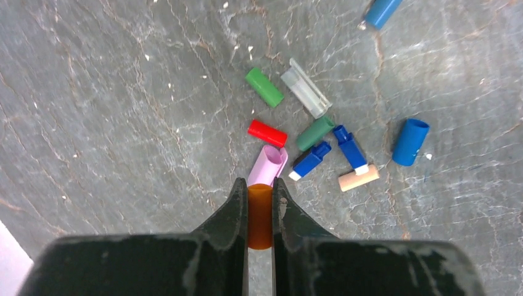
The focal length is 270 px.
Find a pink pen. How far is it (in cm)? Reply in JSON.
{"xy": [271, 160], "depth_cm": 21.0}
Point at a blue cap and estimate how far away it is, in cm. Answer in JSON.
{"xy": [414, 131], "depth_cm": 17.7}
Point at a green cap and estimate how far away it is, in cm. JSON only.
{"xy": [256, 79], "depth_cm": 18.9}
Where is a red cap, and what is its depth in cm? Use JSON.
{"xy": [275, 137], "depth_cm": 20.7}
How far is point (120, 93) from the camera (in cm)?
22.9
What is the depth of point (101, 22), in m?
0.201
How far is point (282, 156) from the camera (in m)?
0.214
